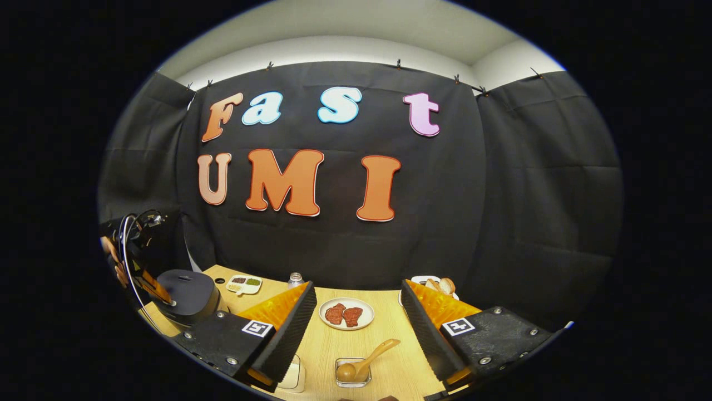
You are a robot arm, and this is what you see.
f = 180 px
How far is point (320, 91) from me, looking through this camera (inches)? approx. 26.6 in
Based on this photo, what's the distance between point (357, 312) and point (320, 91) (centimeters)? approx. 106.4 cm
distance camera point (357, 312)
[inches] approx. 20.2 in
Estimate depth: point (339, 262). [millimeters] approx. 717 mm
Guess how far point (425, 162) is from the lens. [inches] approx. 27.9 in
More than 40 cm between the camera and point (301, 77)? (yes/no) yes
